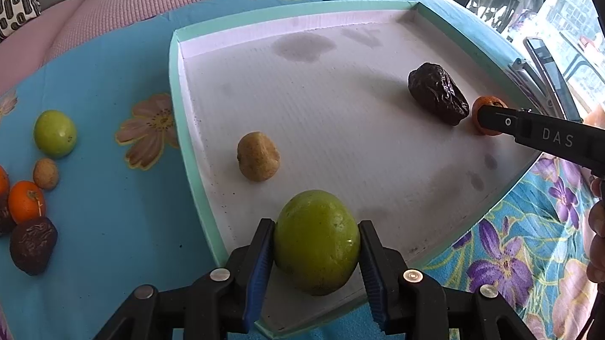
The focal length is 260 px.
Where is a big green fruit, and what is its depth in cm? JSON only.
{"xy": [317, 240], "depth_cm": 9.7}
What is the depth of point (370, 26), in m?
0.27
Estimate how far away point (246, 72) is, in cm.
20.0
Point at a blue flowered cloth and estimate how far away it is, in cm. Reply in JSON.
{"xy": [109, 240], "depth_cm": 11.6}
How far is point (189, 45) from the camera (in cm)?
19.7
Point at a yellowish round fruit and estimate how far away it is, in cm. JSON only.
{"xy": [258, 156], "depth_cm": 13.5}
